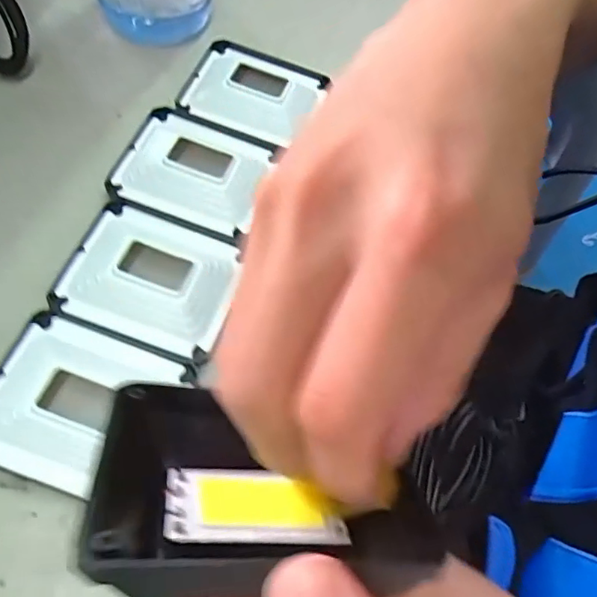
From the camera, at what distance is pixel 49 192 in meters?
0.29

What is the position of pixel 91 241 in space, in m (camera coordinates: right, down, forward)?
(-0.102, -0.028, 0.274)

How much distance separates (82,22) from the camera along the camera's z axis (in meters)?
0.35

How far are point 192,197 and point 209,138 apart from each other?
0.145 feet

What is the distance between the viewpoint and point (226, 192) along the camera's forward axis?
11.42 inches

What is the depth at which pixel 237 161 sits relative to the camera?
0.981ft

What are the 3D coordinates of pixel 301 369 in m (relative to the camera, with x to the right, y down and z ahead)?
(0.001, 0.015, 0.115)

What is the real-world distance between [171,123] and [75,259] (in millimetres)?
98

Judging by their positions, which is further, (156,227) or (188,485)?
(156,227)

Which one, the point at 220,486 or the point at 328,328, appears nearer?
the point at 328,328

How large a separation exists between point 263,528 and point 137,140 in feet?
0.78

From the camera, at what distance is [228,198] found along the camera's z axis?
0.29 metres

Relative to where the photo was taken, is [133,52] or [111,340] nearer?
[111,340]

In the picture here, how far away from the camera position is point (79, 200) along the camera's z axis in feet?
0.95

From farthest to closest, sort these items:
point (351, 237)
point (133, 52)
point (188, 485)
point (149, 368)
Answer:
point (133, 52) > point (149, 368) > point (188, 485) > point (351, 237)

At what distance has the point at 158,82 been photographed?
34.7cm

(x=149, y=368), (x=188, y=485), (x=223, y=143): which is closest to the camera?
(x=188, y=485)

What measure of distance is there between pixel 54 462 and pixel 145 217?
0.416 ft

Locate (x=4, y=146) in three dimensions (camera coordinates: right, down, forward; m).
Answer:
(-0.158, -0.082, 0.298)

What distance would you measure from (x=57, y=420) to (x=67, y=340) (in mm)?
41

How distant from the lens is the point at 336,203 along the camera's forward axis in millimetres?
113

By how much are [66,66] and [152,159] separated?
0.345 feet

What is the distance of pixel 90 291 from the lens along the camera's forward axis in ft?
0.85
